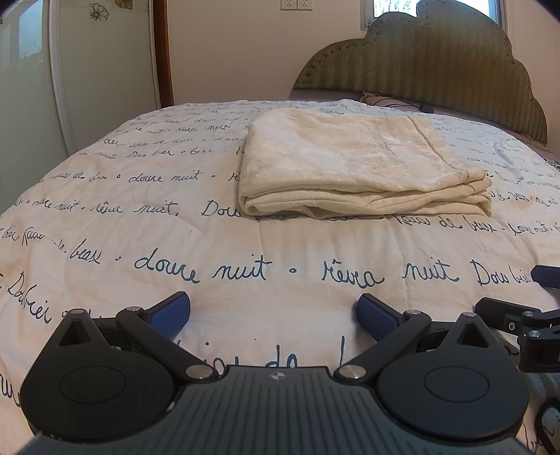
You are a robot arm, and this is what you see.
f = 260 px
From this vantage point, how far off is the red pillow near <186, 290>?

No red pillow in view, so I can't say.

How far off is the surface at <164, 205> from whoever took this picture?

~0.215 m

Point to the green padded headboard.

<437, 70>

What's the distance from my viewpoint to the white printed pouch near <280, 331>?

There isn't a white printed pouch in this view.

